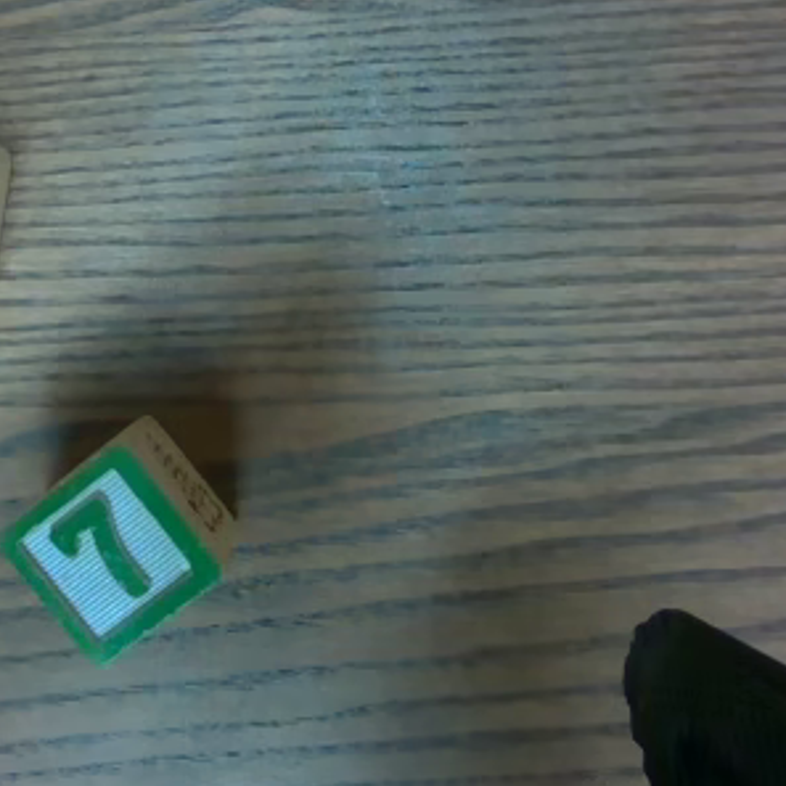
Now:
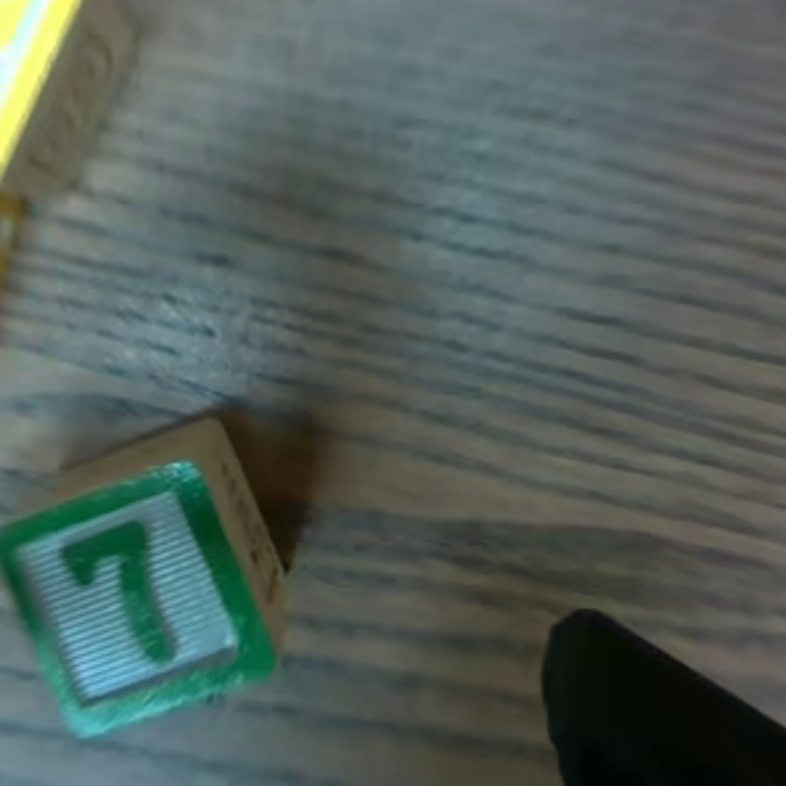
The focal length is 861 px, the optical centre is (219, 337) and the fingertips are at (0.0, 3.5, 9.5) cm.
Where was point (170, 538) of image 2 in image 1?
[123, 504]
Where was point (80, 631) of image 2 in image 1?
[79, 590]
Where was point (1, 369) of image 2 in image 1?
out of view
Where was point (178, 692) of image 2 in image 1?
[158, 614]
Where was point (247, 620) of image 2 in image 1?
[191, 548]
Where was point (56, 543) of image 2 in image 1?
[46, 531]
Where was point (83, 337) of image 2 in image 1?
[36, 384]
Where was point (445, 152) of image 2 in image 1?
[258, 173]
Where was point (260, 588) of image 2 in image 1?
[200, 524]
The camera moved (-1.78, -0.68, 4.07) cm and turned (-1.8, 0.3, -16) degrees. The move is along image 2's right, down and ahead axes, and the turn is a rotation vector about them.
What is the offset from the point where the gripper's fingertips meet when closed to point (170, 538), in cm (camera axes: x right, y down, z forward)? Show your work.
In image 1: (123, 504)
Lens distortion: small
Without the rotation = (123, 504) rotated by (1.8, -0.3, 16) degrees = (81, 443)
Shift in y = 443 − 538 = -95 px
Pixels from centre = 443 − 337 = 106 px
Depth = (focal length × move down − pixels from centre × move ahead) ÷ shift = (861 × (-0.68) − 106 × 4.07) ÷ (-95) = (-585.48 − 431.42) ÷ (-95) = -1016.9 ÷ (-95) = 10.7 cm
Right of the camera = (x − centre x) × depth ÷ focal length = (170 − 219) × 10.7 ÷ 861 = -0.6 cm
Down from the camera = (y − centre y) × depth ÷ focal length = (538 − 337) × 10.7 ÷ 861 = 2.5 cm
From the fingertips = (right, down, depth) − fingertips = (-0.6, 2.5, 10.7) − (0.0, 3.5, 9.5) = (-0.6, -1.0, 1.2) cm
If I closed now, would that point be between the fingertips? no
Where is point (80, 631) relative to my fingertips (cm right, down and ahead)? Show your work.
In image 1: (79, 590)
Lens distortion: small
Without the rotation = (79, 590) rotated by (1.8, -0.3, 16) degrees = (15, 513)
Shift in y = 513 − 631 = -118 px
Pixels from centre = 513 − 337 = 176 px
Depth = (focal length × move down − pixels from centre × move ahead) ÷ shift = (861 × (-0.68) − 176 × 4.07) ÷ (-118) = (-585.48 − 716.32) ÷ (-118) = -1301.8 ÷ (-118) = 11.0 cm
Right of the camera = (x − centre x) × depth ÷ focal length = (80 − 219) × 11.0 ÷ 861 = -1.8 cm
Down from the camera = (y − centre y) × depth ÷ focal length = (631 − 337) × 11.0 ÷ 861 = 3.8 cm
From the fingertips = (right, down, depth) − fingertips = (-1.8, 3.8, 11.0) − (0.0, 3.5, 9.5) = (-1.8, 0.3, 1.5) cm
If I closed now, would that point be between the fingertips? maybe
